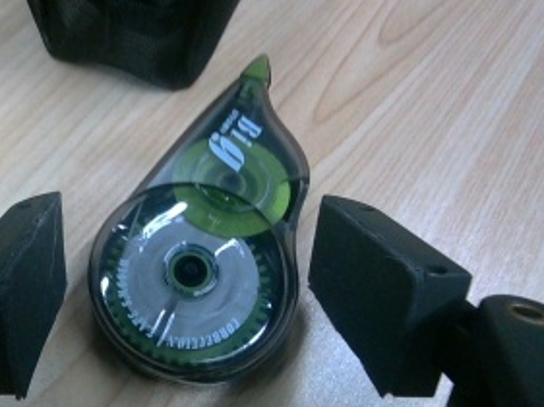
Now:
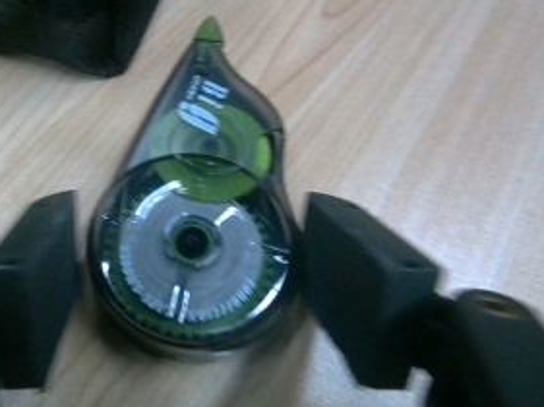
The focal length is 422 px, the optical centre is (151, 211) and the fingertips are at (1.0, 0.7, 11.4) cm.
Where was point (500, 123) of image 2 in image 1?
out of view
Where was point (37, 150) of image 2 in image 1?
[107, 155]
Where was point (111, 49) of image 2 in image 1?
[182, 62]
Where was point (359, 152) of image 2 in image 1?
[415, 175]
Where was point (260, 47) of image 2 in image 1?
[318, 69]
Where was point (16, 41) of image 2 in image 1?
[86, 50]
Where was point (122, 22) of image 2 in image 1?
[198, 38]
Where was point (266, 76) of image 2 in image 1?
[325, 97]
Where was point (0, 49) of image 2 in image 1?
[70, 57]
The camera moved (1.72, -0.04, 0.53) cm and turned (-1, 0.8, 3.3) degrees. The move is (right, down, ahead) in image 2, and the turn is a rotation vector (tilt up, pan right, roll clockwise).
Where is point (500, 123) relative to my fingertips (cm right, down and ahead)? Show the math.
Match in image 1: out of view, so can't triangulate
Estimated depth: about 13.0 cm
Right of the camera: about 10.9 cm
Down from the camera: about -2.8 cm
From the fingertips = (right, down, depth) - fingertips = (10.9, -2.8, 13.0) - (1.0, 0.7, 11.4) = (9.9, -3.5, 1.6) cm
If I closed now, would that point be between the fingertips? no
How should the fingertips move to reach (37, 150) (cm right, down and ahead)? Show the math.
Match in image 1: (107, 155)
Lens distortion: small
Corrected for the turn = (107, 155) rotated by (1, -0.8, -3.3) degrees = (98, 150)
Parallax in x = 98 - 37 = 61 px
Pixels from centre = 98 - 151 = -53 px
Depth = (focal length * move right - pixels from centre * move ahead) / parallax = (422 * 1.72 - (-53) * 0.53) / 61 = (725.84 - (-28.09)) / 61 = 753.93 / 61 = 12.4 cm
Right of the camera = (x - centre x) * depth / focal length = (37 - 151) * 12.4 / 422 = -3.3 cm
Down from the camera = (y - centre y) * depth / focal length = (150 - 211) * 12.4 / 422 = -1.8 cm
From the fingertips = (right, down, depth) - fingertips = (-3.3, -1.8, 12.4) - (1.0, 0.7, 11.4) = (-4.3, -2.5, 1.0) cm
If I closed now, would that point be between the fingertips? no
